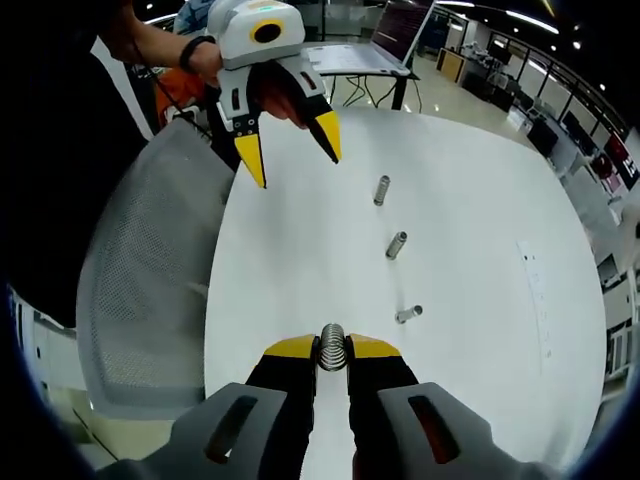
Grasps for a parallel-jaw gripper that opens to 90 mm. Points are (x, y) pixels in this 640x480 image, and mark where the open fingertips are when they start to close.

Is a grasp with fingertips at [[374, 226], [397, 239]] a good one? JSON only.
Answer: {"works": false, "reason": "finger_hits_object"}

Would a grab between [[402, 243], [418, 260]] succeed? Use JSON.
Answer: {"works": false, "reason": "finger_hits_object"}

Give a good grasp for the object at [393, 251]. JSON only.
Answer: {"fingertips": [[384, 239], [406, 254]]}

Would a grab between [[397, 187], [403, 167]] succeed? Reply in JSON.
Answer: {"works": false, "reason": "misses"}

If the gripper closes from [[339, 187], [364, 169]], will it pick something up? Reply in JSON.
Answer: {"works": false, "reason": "misses"}

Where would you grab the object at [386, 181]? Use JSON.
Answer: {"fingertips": [[367, 201], [393, 184]]}

